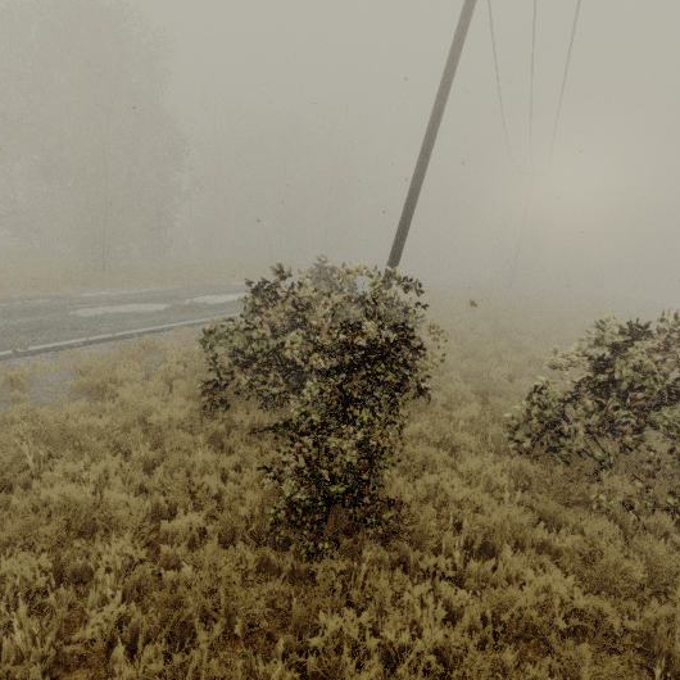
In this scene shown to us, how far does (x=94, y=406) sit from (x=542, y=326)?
19.8 metres

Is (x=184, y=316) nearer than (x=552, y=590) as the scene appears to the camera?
No

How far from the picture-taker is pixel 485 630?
4.01m

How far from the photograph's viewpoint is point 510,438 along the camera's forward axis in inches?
277

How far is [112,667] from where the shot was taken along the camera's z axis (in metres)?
3.28

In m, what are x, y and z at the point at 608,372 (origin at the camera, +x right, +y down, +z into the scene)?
(4.07, 0.49, 6.52)

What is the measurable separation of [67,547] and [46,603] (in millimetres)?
507

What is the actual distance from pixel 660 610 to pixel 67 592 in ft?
19.1

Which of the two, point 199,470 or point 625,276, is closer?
point 199,470

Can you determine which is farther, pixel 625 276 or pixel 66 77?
pixel 625 276

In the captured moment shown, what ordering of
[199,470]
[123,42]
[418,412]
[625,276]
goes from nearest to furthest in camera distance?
1. [199,470]
2. [418,412]
3. [123,42]
4. [625,276]

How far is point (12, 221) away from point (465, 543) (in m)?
33.6

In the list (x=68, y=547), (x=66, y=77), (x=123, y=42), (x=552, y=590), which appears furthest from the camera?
(x=66, y=77)

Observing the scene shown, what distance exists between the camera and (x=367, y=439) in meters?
4.76

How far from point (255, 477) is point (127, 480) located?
1.63m

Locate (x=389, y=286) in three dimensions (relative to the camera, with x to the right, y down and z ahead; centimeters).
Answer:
(114, -127, 975)

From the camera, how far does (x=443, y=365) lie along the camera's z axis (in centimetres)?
1134

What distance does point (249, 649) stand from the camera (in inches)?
137

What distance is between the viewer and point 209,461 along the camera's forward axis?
19.5 feet

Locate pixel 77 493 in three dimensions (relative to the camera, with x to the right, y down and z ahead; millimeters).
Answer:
(-3146, 1829, 4778)

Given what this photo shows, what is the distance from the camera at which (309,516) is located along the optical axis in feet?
18.4
